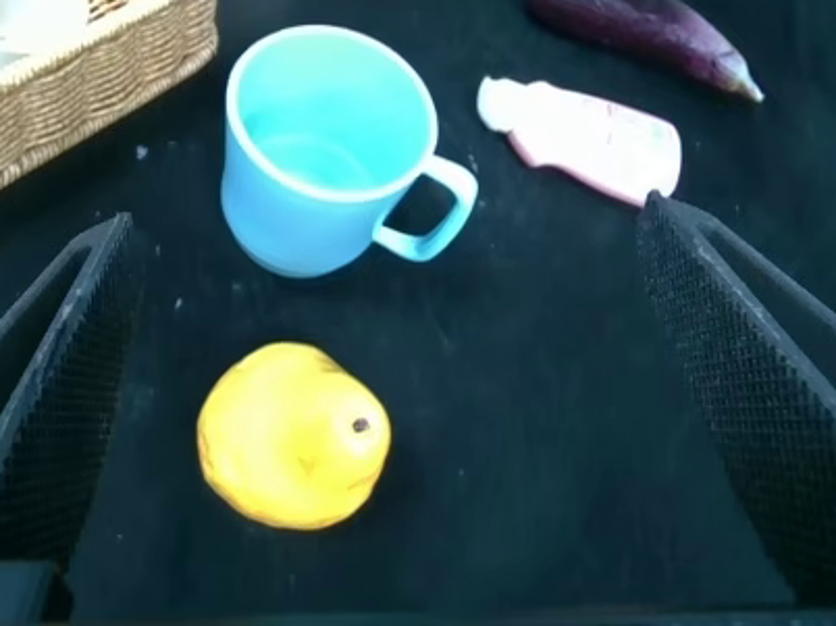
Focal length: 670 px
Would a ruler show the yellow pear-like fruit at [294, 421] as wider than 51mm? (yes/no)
Yes.

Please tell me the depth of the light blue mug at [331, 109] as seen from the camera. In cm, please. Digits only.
30.3

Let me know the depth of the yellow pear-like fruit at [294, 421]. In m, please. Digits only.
0.229

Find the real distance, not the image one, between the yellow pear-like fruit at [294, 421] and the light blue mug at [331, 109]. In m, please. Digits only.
0.143

